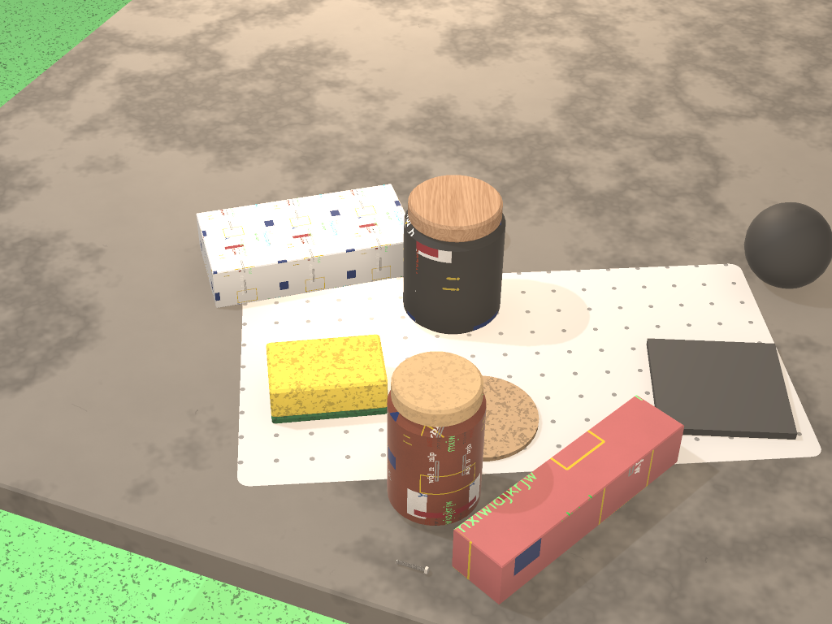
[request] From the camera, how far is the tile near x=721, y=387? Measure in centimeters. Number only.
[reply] 99.8
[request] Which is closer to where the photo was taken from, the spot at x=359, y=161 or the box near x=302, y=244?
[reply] box near x=302, y=244
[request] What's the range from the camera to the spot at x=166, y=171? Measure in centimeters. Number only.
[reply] 122.8
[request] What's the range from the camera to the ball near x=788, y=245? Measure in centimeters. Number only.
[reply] 105.4
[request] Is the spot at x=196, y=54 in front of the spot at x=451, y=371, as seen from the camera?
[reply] No.
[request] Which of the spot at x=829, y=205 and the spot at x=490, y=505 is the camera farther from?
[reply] spot at x=829, y=205
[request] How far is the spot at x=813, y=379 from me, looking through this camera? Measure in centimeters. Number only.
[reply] 101.6
